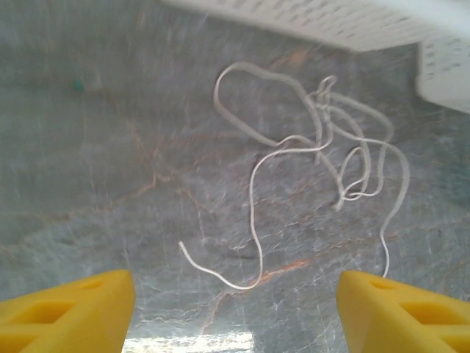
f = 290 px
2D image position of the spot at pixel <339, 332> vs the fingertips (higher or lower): lower
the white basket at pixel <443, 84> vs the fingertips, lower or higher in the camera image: higher
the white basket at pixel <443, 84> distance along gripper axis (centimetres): 21
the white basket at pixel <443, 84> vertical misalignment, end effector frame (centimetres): 3 up
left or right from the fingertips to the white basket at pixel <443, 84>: right
